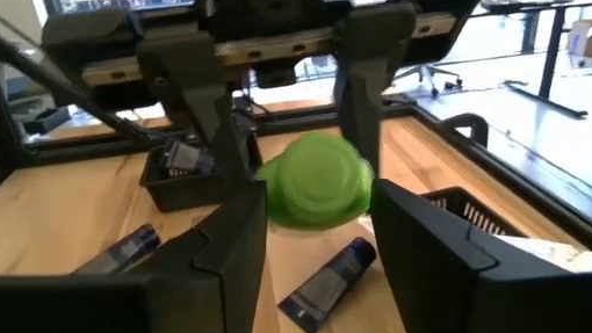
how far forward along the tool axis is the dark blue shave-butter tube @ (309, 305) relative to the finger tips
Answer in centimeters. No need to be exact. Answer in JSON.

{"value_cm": 16}

